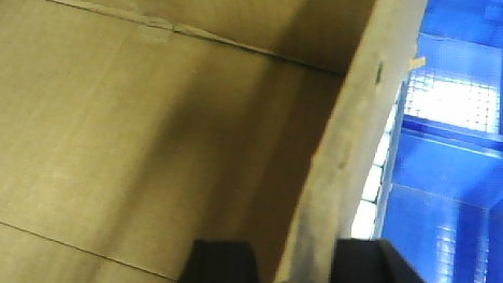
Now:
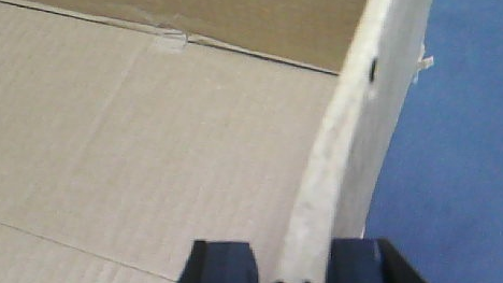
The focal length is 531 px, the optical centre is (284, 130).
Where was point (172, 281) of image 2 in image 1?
[166, 279]
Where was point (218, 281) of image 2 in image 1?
on the gripper
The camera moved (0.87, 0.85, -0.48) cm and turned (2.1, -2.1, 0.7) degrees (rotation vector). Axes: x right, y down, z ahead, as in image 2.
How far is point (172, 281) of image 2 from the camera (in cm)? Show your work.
Same point in image 1: (166, 279)
Lens distortion: small
Without the rotation = (166, 279) rotated by (-2.1, 2.1, -0.7) degrees = (187, 300)
Shift in y = 300 - 281 = 19 px
Pixels from centre = 300 - 130 = 170 px
Depth = (focal length · move down - pixels from centre · move ahead) / shift = (531 · 0.85 - 170 · (-0.48)) / 19 = (451.35 - (-81.6)) / 19 = 532.95 / 19 = 28.1 cm
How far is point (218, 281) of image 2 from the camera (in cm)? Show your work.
Same point in image 1: it moves with the camera, so can't triangulate
Estimated depth ≈ 9.1 cm
